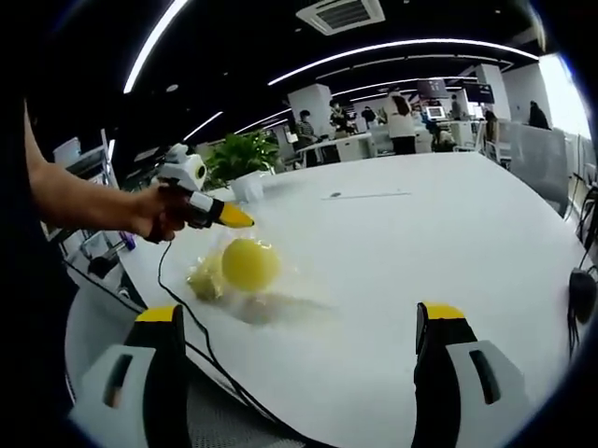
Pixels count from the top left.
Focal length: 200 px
Question: For my depth test, please say which of the yellow block at (249,262) and the point at (332,256) is the farther object.
Answer: The point at (332,256).

Question: Need to know the nearer one: the point at (211,237) or the point at (352,244).
Answer: The point at (352,244).

Question: The yellow block at (249,262) is how far from the point at (352,244)?
Answer: 20.1 centimeters.

Question: Seen from the camera, which is farther off, the point at (373,374) or the point at (172,326)?
Answer: The point at (373,374).

Question: What's the distance from my viewpoint to the point at (211,173)?
Answer: 83.0 centimeters.

Question: The point at (444,273) is how far from the camera?
Answer: 22.1 centimeters.

